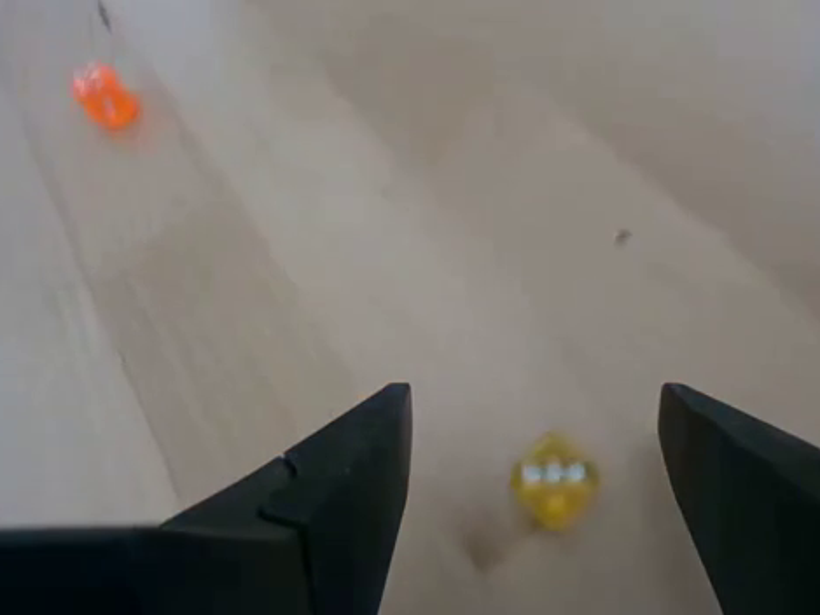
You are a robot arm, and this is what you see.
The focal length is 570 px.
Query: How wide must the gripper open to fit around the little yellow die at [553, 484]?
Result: 0.017 m.
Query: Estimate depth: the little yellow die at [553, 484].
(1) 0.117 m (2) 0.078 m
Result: 1
